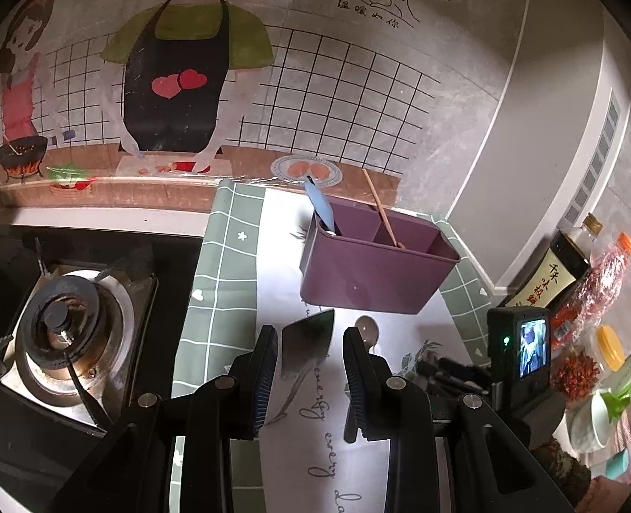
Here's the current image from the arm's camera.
Input: Of the two, point [311, 459] and point [234, 154], which is closest to the camera? Return JSON.
Output: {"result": "point [311, 459]"}
Input: Camera-to-point [366, 155] range in inches? Return JSON.
Output: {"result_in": 15.8}
Input: camera to point [481, 123] distance pls
In inches, please. Return JSON.
Output: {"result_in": 14.5}
Input: Judging from the image, how far is point [481, 123] from point [465, 324] in inches? Return JSON.
Output: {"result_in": 14.4}
Input: From the viewpoint of this shot, is point [465, 324] under 20in away? Return JSON.
Output: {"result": true}
Input: What distance separates point [395, 140] from the camera in inches? Return JSON.
Output: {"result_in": 15.2}
